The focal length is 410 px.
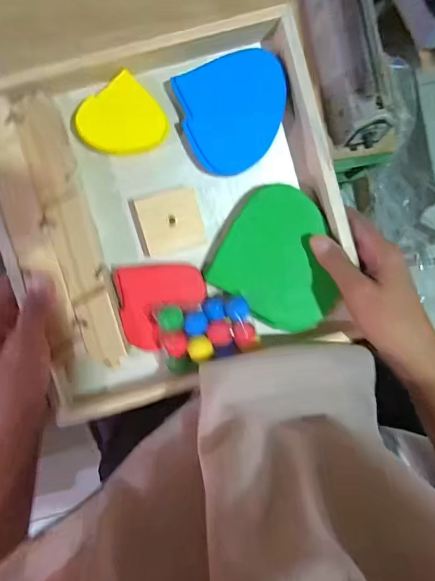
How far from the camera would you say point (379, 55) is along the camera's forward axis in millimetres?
590

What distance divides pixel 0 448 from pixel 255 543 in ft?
0.69

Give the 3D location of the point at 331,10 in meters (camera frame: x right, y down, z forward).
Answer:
(0.171, -0.419, 0.612)

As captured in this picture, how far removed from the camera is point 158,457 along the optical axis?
27.3 cm

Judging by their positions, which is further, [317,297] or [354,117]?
[354,117]

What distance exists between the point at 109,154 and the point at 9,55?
46.5cm

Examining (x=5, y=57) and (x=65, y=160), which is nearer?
(x=65, y=160)

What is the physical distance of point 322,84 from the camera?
0.66 metres

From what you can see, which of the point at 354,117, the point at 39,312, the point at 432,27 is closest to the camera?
the point at 39,312

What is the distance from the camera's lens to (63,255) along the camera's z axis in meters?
0.32

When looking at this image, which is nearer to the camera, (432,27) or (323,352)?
(323,352)

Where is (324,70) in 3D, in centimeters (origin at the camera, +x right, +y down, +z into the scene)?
(17.0, -34.7, 64.6)

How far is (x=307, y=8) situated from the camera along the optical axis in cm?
65.8

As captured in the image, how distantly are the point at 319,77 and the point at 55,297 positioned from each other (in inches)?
22.33

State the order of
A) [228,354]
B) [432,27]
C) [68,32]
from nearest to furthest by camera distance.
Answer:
[228,354], [432,27], [68,32]

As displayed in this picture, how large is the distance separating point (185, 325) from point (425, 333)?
179mm

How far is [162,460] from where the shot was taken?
0.27 meters

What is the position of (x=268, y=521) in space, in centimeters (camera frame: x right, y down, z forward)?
(2.5, 11.3, 20.1)

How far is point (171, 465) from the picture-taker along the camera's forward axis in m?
0.27

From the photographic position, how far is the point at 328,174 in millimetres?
325

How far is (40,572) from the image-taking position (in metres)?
0.23

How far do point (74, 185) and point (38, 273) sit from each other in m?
0.07

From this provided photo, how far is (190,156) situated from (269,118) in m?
0.07
